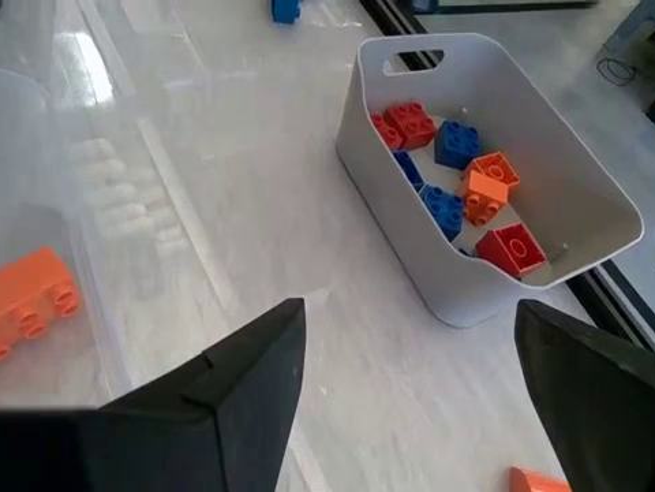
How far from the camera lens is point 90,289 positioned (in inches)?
9.77

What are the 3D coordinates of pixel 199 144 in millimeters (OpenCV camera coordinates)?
(-87, -71, 316)

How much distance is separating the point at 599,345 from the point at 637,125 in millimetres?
2667

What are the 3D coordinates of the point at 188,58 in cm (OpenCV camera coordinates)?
(-10.8, -14.7, 35.7)

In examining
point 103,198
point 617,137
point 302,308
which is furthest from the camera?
point 617,137

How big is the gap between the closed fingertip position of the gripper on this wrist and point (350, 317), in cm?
17.2

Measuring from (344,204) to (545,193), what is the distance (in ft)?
0.516

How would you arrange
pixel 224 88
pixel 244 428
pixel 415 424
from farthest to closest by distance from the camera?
pixel 224 88 > pixel 415 424 > pixel 244 428

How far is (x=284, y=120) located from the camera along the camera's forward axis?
1.143 ft

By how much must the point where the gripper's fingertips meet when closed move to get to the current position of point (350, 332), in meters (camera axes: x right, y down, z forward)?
(-0.006, 0.035, 0.165)

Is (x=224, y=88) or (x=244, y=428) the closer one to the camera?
(x=244, y=428)

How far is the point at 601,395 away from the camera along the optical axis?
0.069 meters

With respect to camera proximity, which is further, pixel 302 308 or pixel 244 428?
pixel 302 308

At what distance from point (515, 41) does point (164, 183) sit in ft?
7.983

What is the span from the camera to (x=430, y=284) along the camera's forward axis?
28.1cm

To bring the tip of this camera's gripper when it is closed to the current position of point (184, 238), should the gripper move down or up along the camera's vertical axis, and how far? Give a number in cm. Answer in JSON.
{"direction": "up", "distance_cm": 2.3}

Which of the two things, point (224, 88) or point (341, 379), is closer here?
point (341, 379)

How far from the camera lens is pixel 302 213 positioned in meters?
0.308

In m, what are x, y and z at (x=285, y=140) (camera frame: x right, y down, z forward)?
(-0.030, -0.080, 0.339)

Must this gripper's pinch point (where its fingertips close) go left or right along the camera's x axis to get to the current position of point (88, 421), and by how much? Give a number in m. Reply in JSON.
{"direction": "left", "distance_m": 0.040}

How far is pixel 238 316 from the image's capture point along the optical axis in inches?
10.26

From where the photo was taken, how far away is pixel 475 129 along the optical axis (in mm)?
363

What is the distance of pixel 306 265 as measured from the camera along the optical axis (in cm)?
28.8

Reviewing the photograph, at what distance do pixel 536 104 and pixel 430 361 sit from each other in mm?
206

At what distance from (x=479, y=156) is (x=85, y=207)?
29.4cm

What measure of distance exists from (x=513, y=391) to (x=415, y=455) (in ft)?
0.273

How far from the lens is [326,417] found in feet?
0.799
